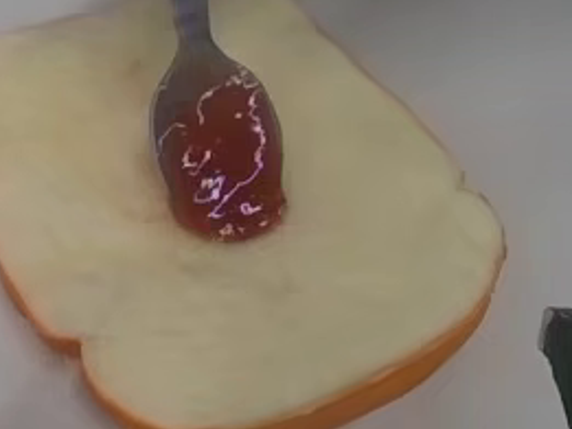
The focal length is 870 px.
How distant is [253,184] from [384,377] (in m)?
0.05

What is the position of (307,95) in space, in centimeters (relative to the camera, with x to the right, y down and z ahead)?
(0.5, -3.1, 23.1)

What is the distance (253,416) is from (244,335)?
0.062ft

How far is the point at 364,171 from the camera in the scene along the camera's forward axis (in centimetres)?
21.4

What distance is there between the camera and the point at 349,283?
191mm

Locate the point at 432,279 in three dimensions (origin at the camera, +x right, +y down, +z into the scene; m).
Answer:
(0.031, 0.015, 0.193)

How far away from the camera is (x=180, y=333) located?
0.587 ft

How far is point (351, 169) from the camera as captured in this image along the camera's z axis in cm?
21.4

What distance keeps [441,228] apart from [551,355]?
3.95 inches

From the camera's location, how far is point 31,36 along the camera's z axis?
0.24m

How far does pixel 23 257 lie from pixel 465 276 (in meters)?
0.10

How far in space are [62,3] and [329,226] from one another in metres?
0.13

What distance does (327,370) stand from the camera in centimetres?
17.6

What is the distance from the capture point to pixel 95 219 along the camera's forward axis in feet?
0.65

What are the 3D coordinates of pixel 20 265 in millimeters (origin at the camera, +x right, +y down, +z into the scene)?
(-60, 12, 188)

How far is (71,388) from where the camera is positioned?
178 millimetres

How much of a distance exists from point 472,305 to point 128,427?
0.08m

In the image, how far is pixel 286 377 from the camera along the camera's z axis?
0.17 metres
